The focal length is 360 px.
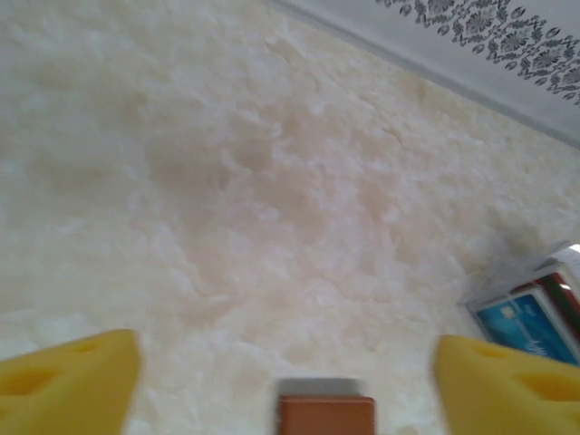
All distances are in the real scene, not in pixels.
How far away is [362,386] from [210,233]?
0.581ft

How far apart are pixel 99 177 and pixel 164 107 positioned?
0.086m

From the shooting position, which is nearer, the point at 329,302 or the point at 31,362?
the point at 31,362

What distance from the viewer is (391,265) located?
347 mm

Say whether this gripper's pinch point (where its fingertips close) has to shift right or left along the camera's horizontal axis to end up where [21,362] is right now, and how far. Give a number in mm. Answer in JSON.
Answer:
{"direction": "left", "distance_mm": 55}

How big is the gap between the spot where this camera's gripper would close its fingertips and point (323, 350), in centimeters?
21.2

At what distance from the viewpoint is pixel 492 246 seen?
0.410 meters

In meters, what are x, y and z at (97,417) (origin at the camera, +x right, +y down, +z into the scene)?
(-0.040, 0.042, 0.075)

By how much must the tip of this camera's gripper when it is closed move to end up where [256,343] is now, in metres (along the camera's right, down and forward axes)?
(-0.022, 0.060, 0.179)

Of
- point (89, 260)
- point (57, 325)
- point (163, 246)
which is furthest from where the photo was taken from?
point (163, 246)

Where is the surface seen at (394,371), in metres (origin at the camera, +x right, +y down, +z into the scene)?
(0.096, 0.131, 0.309)

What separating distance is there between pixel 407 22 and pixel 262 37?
0.197 meters

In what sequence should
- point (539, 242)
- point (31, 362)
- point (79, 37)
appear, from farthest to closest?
1. point (539, 242)
2. point (79, 37)
3. point (31, 362)

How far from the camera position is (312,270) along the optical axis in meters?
0.313

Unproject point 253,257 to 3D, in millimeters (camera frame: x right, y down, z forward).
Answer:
(-25, 31, 296)

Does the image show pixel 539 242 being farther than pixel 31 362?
Yes

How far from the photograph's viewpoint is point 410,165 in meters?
0.404

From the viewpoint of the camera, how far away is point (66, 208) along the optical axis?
25.5 centimetres

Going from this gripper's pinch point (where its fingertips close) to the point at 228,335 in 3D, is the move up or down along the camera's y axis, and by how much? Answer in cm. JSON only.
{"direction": "down", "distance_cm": 5.2}

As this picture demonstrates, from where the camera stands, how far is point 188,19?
1.171 feet

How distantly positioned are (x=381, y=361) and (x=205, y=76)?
1.008 ft

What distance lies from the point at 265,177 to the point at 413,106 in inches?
9.33

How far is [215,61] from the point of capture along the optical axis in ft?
1.153

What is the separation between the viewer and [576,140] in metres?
0.571

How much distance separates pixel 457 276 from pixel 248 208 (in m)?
0.233

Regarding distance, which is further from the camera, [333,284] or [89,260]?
[333,284]

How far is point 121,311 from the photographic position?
0.246 metres
